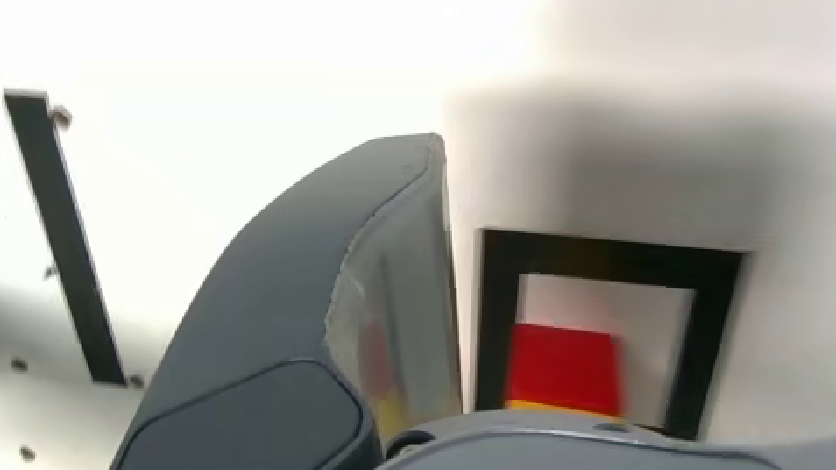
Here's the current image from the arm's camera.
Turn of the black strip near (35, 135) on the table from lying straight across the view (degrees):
89
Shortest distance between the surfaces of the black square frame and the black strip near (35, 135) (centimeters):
17.2
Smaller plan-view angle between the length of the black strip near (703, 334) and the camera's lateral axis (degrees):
89
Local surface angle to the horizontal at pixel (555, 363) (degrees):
82
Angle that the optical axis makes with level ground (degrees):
58
